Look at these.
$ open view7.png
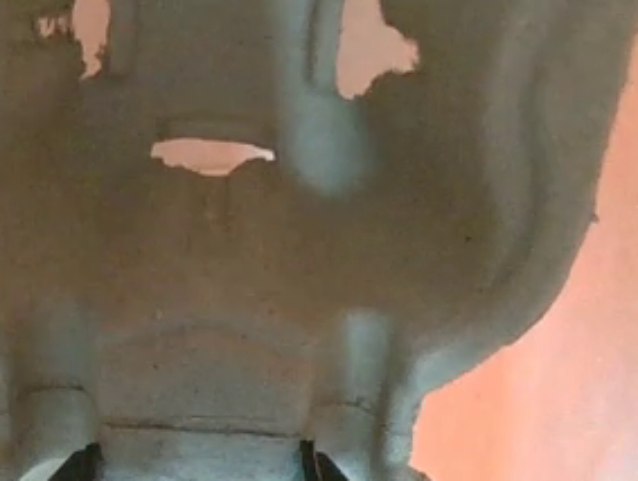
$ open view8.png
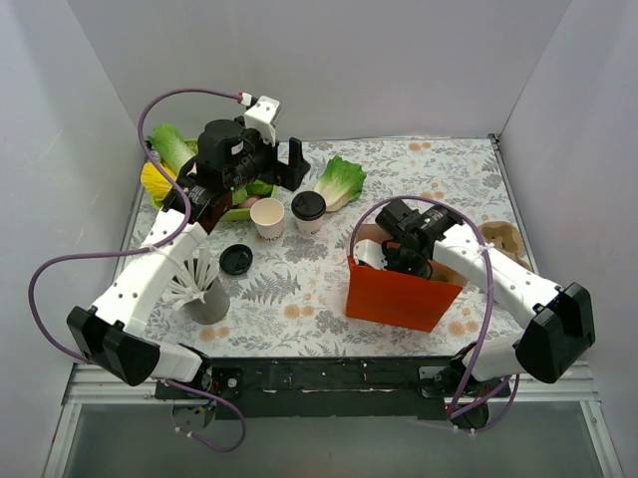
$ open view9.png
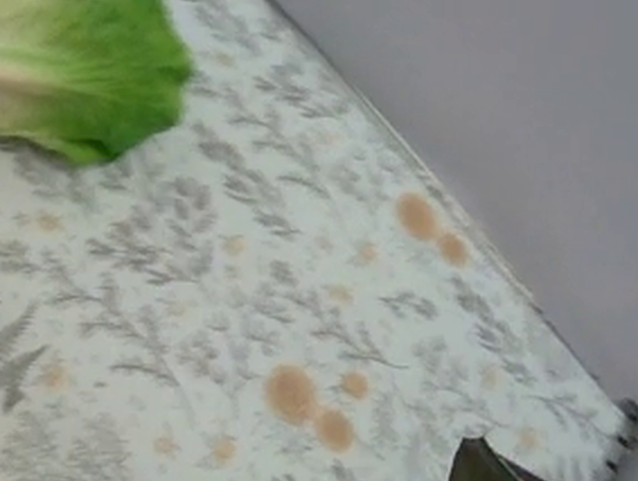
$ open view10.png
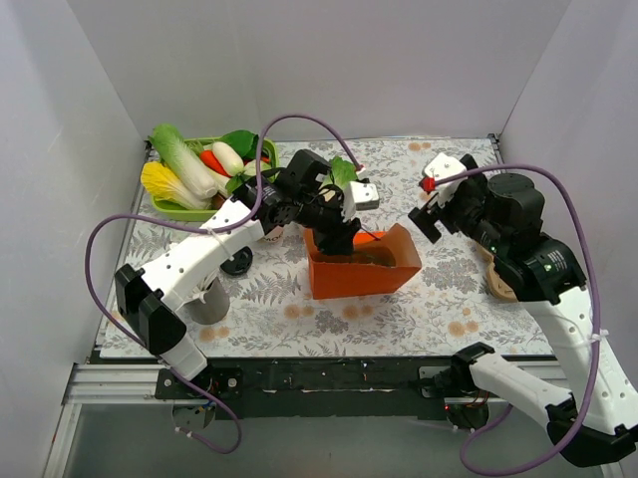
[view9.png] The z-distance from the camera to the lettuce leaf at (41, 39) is 48.7 centimeters.
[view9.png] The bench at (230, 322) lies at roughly 57.9 centimeters from the camera.
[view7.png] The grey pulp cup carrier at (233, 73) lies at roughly 14.3 centimeters from the camera.
